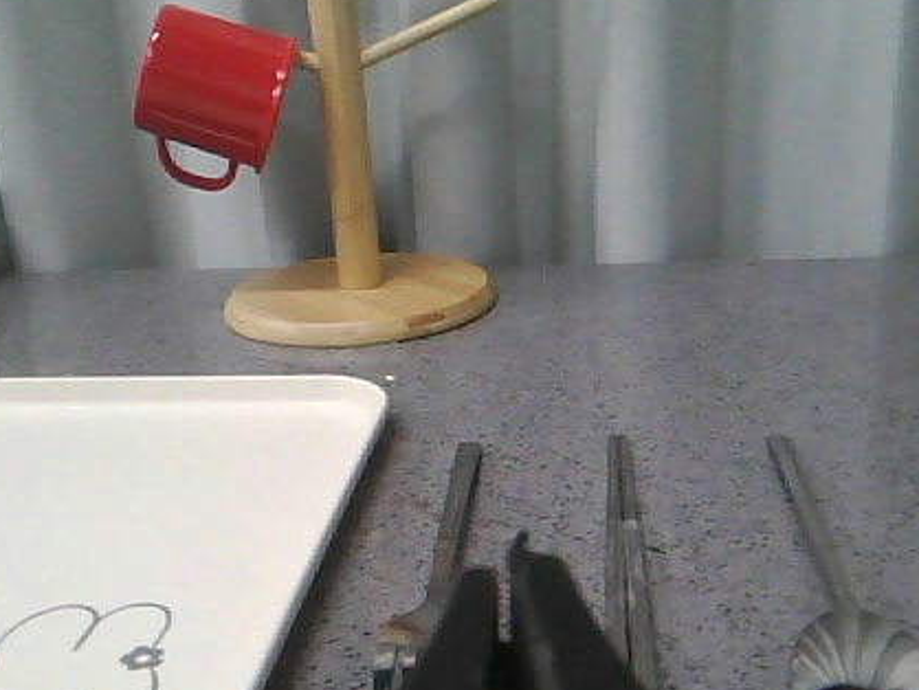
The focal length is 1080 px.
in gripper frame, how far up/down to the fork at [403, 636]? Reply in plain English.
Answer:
The up/down offset of the fork at [403, 636] from the tool axis, in the gripper's own frame, is 101 mm down.
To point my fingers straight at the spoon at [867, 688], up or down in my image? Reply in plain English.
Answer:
In the wrist camera image, pointing straight at the spoon at [867, 688] requires the gripper to move down.
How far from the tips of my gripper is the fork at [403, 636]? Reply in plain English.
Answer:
Measured from the fingertips, the fork at [403, 636] is 177 mm away.
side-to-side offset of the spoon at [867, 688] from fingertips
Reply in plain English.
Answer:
The horizontal offset in the image from the tool tip to the spoon at [867, 688] is 88 mm to the right.
